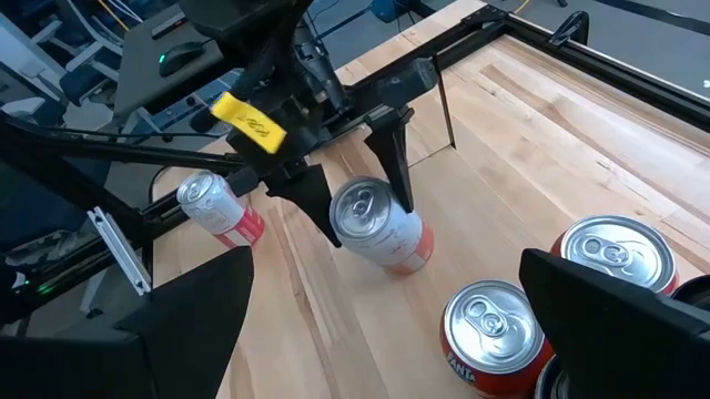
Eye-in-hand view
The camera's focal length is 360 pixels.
the silver-topped can @ [610, 243] left-right relation to gripper: right
camera depth of the silver-topped can @ [610, 243] (cm): 21
fingertip distance (the placed can @ [385, 233]) (cm): 18
